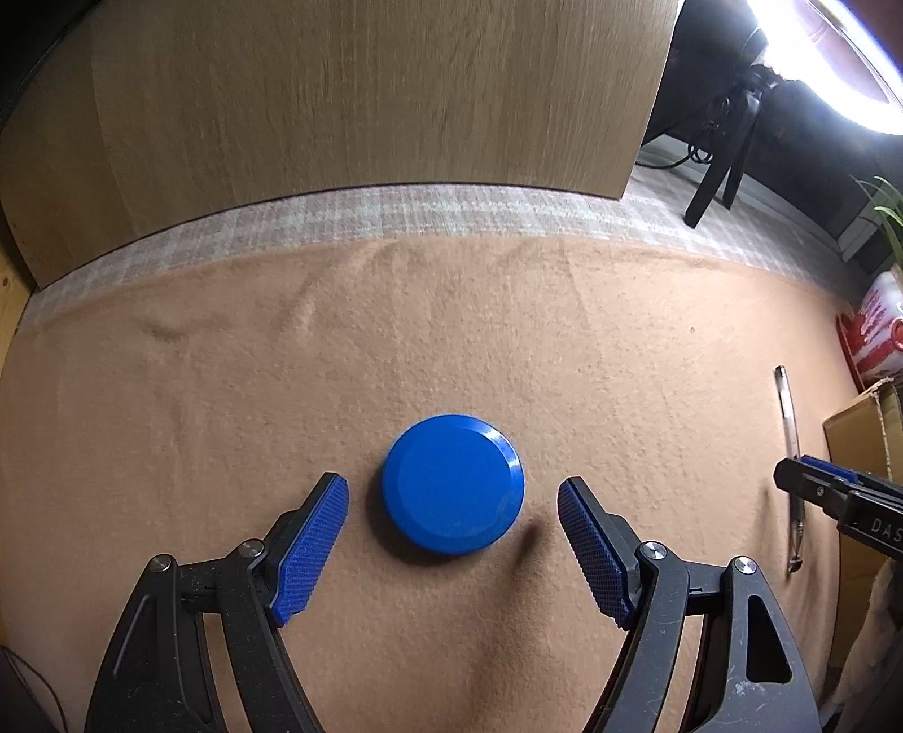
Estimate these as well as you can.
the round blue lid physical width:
5.0 centimetres.
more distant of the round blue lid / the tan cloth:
The tan cloth.
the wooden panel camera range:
13.7 centimetres.
